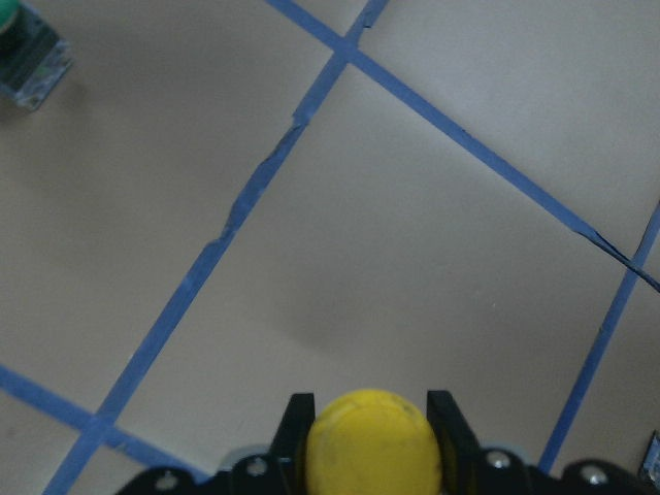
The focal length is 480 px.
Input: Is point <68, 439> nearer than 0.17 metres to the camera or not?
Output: No.
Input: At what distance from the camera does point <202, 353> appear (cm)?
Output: Its depth is about 24.8 centimetres.
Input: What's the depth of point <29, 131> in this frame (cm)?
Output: The camera is 23.3 centimetres from point <29, 131>.
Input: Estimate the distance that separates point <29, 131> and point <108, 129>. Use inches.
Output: Somewhere around 1.4 inches.
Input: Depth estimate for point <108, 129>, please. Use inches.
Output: Approximately 9.5 inches.
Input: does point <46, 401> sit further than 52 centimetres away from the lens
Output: No.
